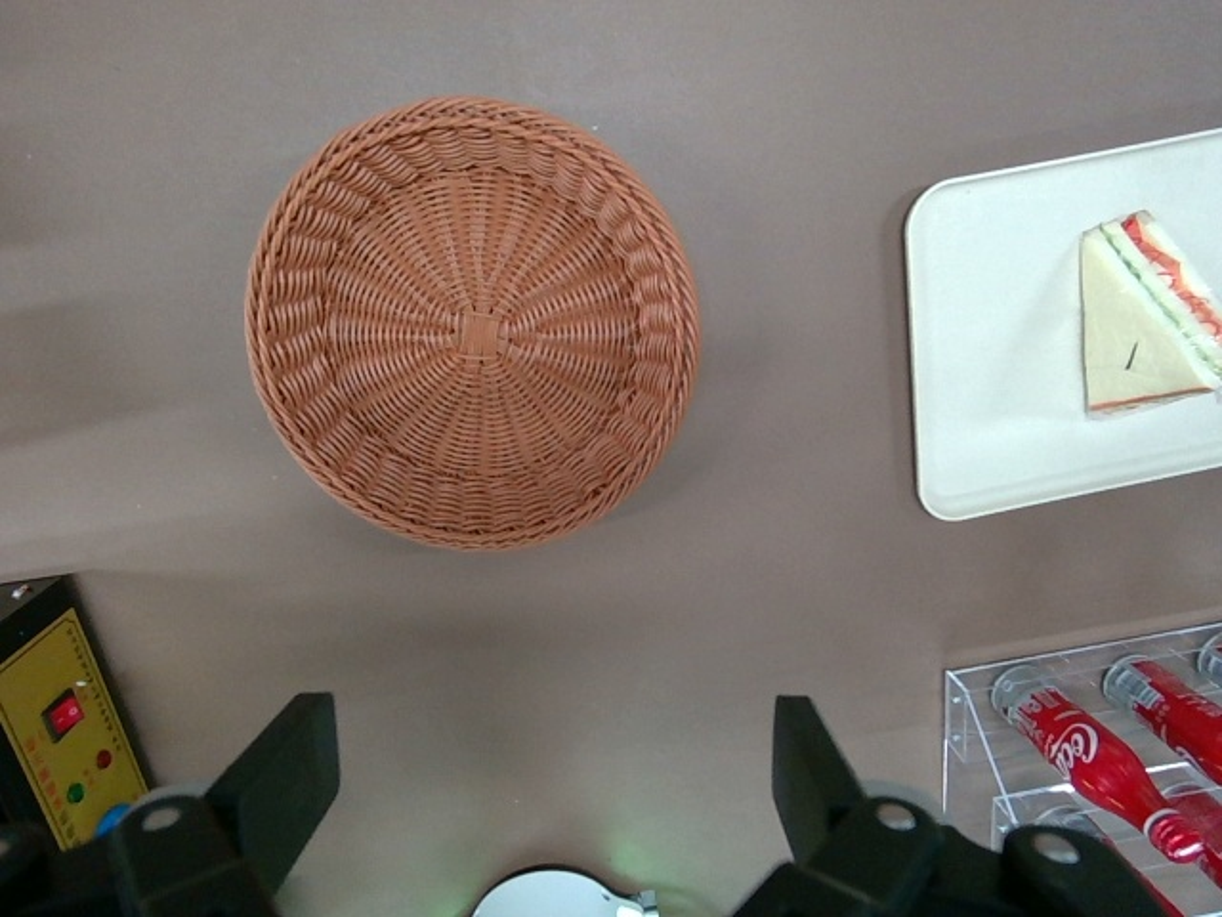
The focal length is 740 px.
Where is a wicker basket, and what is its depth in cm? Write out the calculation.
Pixel: (472, 329)
Opposite edges: (247, 322), (697, 322)
Apparent span = 697 - 247 = 450 px
Physical span ≈ 28.8 cm
Distance = focal length * physical span / apparent span = 740 * 28.8 / 450 = 47.4 cm
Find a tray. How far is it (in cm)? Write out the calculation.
Pixel: (1007, 438)
Opposite edges: (1062, 160), (1077, 496)
Apparent span = sqrt((1077 - 1062)^2 + (496 - 160)^2) = 336 px
Physical span ≈ 26.5 cm
Distance = focal length * physical span / apparent span = 740 * 26.5 / 336 = 58.4 cm
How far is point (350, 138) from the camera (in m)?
0.437
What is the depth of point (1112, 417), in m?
0.596
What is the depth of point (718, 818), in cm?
69.5
